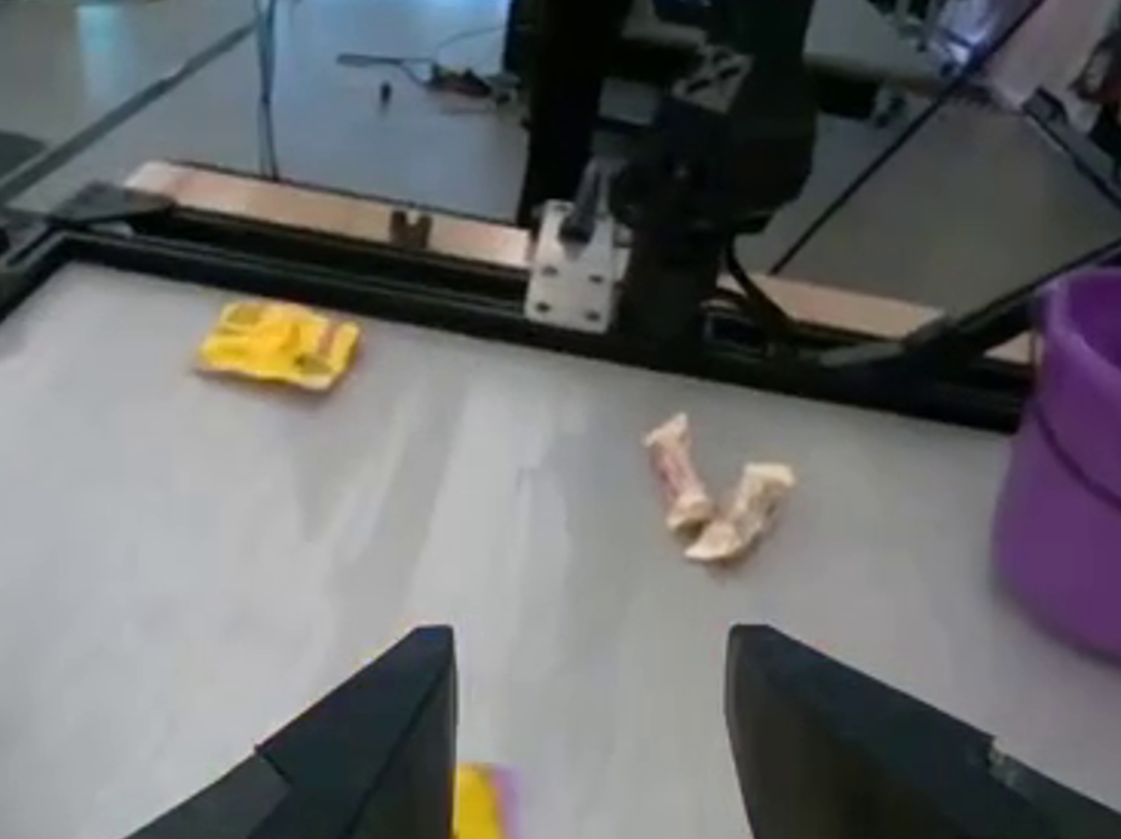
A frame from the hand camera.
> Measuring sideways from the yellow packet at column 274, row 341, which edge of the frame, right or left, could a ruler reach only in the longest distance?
Right
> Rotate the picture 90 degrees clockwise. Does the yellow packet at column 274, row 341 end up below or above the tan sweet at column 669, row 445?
Above
